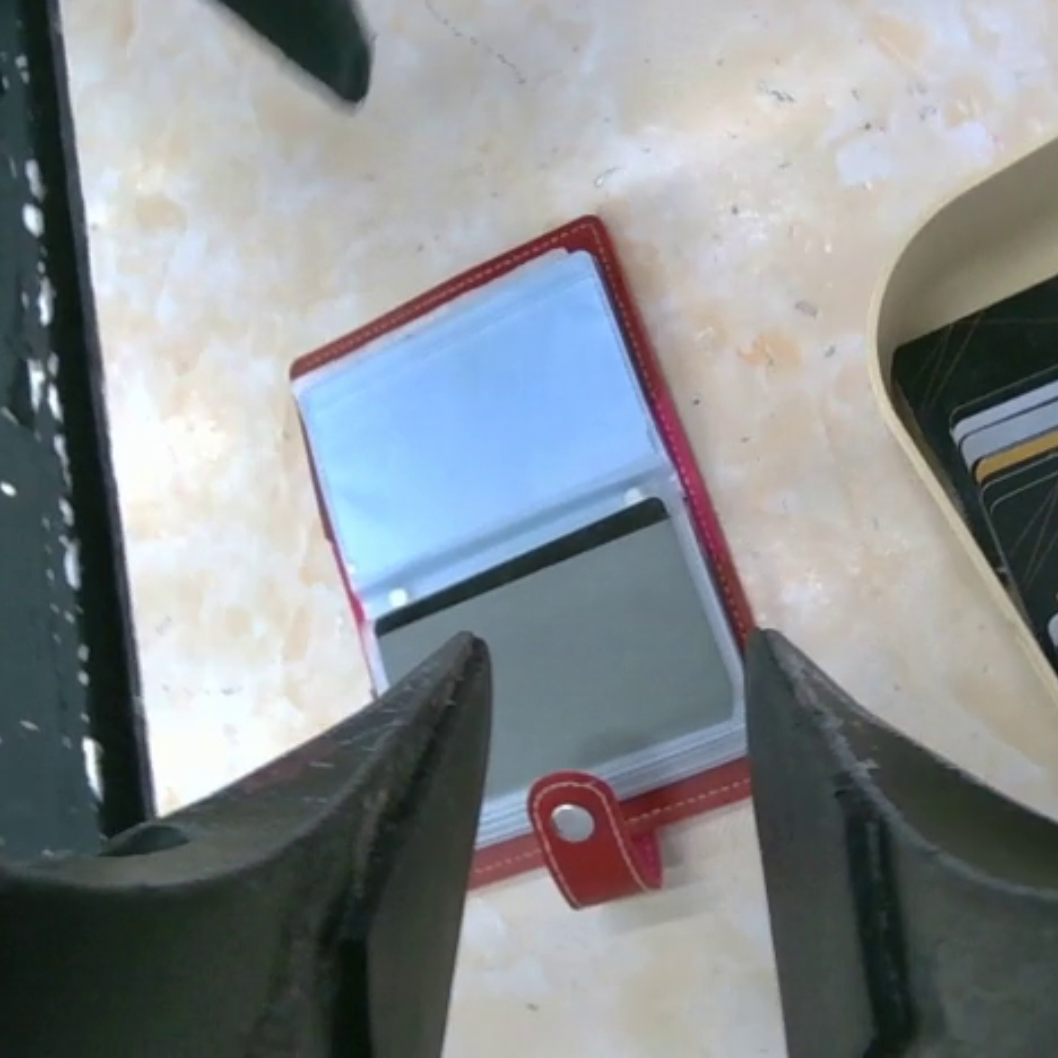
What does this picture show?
A red card holder lies open on a mottled pale surface between two dark gripper fingers, with part of a beige tray holding dark cards at the right.
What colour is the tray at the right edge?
The tray is beige.
the pale-blue sleeve at (x=462, y=437), width
Roughly is fine.
Around 6 centimeters
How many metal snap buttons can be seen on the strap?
Just one.
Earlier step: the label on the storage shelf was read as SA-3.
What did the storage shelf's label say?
It said SA-3.
